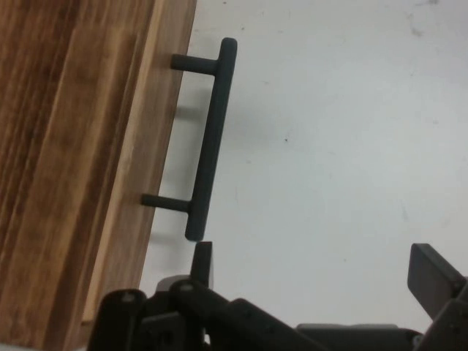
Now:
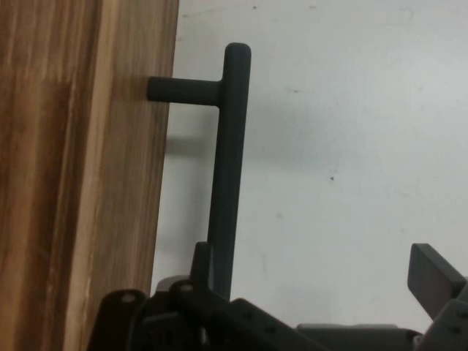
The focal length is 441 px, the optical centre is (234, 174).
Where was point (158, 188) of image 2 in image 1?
[167, 135]
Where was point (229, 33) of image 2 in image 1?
hidden
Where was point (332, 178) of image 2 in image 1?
[286, 140]
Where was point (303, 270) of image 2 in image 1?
[261, 199]
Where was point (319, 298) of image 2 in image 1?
[271, 218]
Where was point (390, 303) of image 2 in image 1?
[318, 223]
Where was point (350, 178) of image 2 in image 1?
[297, 141]
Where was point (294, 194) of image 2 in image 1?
[259, 149]
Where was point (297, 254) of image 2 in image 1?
[258, 188]
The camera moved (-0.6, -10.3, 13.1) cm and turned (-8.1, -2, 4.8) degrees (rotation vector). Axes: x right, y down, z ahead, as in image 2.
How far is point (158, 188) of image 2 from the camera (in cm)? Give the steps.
Match in image 1: (167, 135)
Lens distortion: small
Corrected for the turn = (167, 135) rotated by (8.1, 2, -4.8) degrees = (176, 77)
Disparity in y = 77 - 188 = -111 px
Pixels from centre = 77 - 174 = -97 px
Depth = (focal length * move down - pixels from centre * move ahead) / disparity = (441 * (-10.3) - (-97) * 13.1) / (-111) = (-4542.3 - (-1270.7)) / (-111) = -3271.6 / (-111) = 29.5 cm
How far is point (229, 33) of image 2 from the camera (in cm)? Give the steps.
Match in image 1: hidden, so can't triangulate
Estimated depth ~ 31.5 cm
